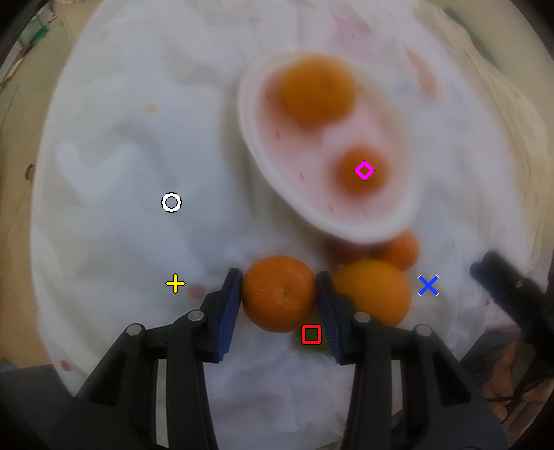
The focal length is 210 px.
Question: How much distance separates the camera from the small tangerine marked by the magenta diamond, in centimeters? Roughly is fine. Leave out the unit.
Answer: 16

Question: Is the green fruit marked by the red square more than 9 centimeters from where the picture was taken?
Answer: yes

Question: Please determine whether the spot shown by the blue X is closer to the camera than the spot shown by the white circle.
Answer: no

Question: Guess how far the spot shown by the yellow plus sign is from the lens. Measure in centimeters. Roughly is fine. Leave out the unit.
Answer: 12

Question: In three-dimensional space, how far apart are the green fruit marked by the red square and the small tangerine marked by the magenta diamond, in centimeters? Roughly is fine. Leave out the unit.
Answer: 13

